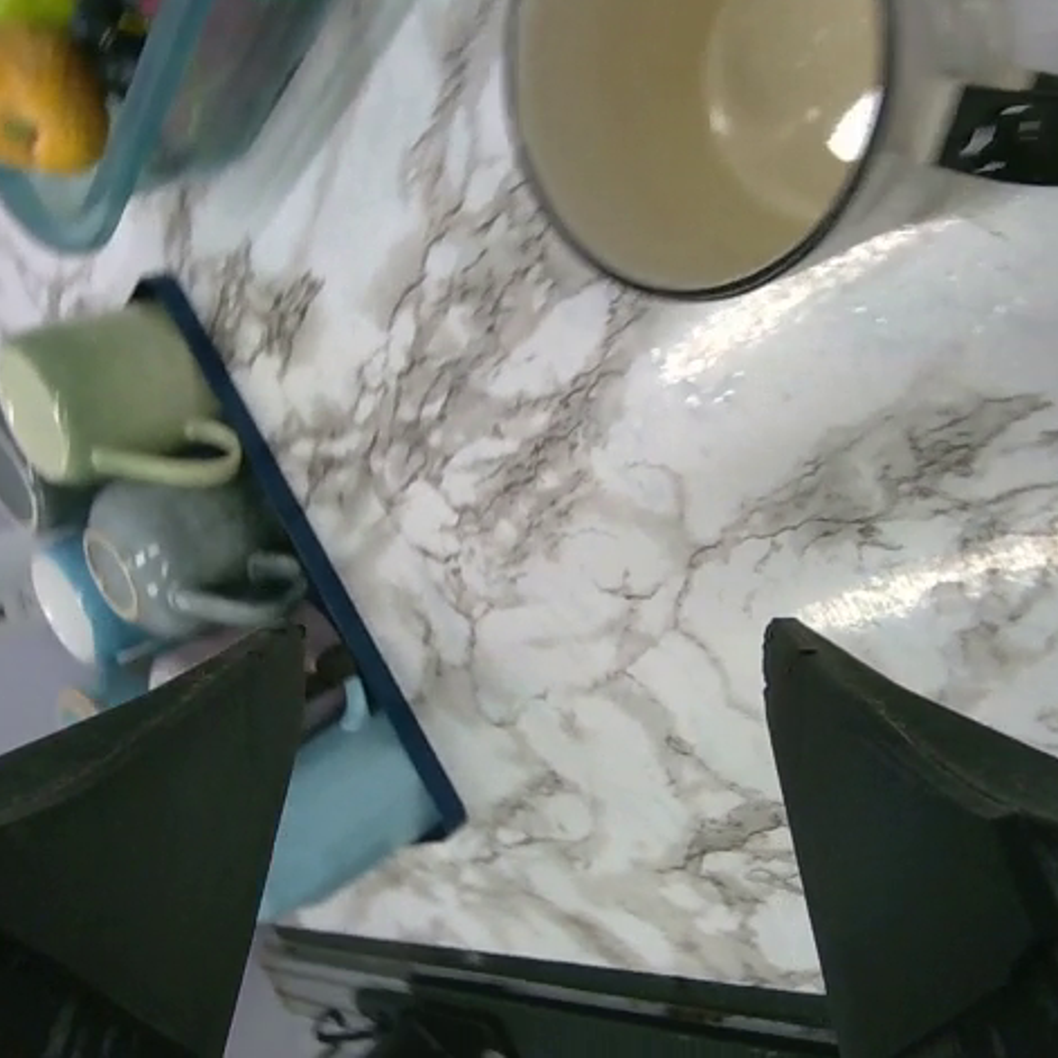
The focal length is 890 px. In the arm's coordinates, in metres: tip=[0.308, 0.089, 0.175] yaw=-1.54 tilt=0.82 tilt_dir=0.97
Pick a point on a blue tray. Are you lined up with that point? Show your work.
Blue tray: pixel (369, 794)
Where the gripper would land if it went straight down: (898, 416)
Gap right in the image ≈ -0.236 m
Gap up in the image ≈ -0.248 m
Image right, in the arm's axes = (cos(yaw), sin(yaw)) = (cos(-1.54), sin(-1.54)) = (0.031, -1.000)
Image up, in the arm's axes = (-sin(yaw), cos(yaw)) = (1.000, 0.031)
Move = gap right · image right + gap up · image up = -0.236 · (0.031, -1.000) + (-0.248) · (1.000, 0.031) = (-0.255, 0.228) m
New position = tip + move = (0.308, 0.089) + (-0.255, 0.228) = (0.053, 0.317) m
Length of the move = √((-0.255)² + 0.228²) = 0.342 m
Lined up (within 0.02 m)? 0.342 ≥ 0.02, so no
